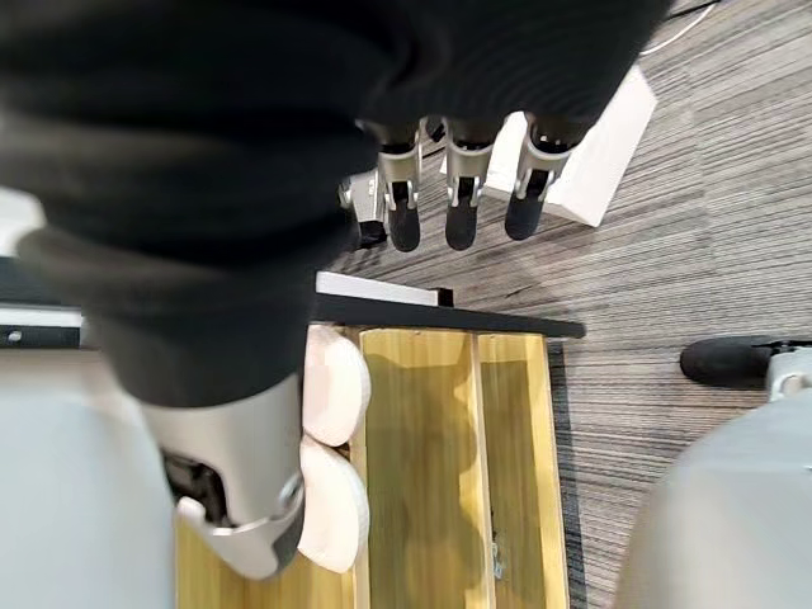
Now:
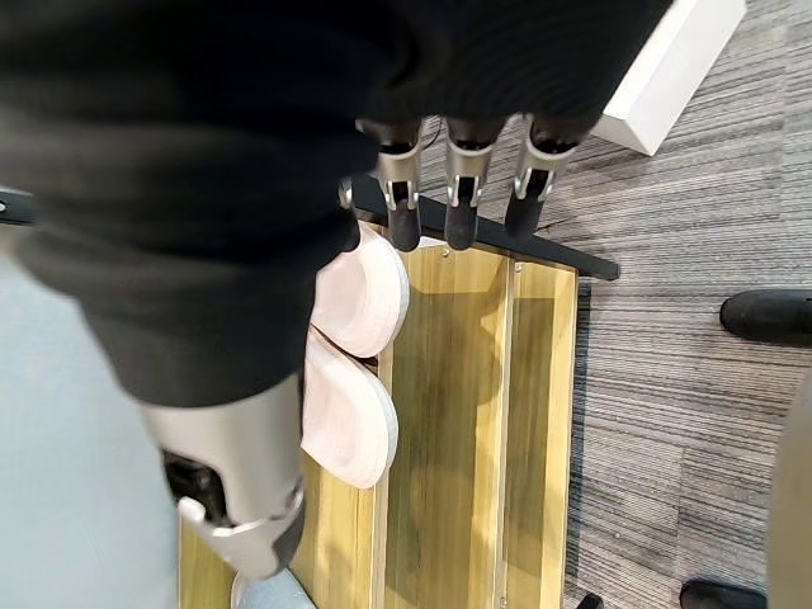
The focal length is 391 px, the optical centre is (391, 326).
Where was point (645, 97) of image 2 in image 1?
[576, 182]
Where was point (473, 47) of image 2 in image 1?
on the gripper
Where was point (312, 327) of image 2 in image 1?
hidden
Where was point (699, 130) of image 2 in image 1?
[633, 202]
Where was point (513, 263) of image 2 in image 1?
[476, 337]
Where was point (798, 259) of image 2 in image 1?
[741, 308]
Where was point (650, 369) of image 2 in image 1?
[627, 420]
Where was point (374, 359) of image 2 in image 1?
[346, 445]
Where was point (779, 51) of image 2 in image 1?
[690, 132]
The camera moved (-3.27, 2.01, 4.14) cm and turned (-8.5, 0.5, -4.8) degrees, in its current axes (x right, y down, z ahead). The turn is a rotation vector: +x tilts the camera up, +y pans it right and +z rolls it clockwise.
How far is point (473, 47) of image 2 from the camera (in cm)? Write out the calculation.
In image 1: it moves with the camera, so can't triangulate
Estimated depth ≈ 5.1 cm
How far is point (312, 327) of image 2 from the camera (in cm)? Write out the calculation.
In image 1: hidden, so can't triangulate
Estimated depth ≈ 31.4 cm
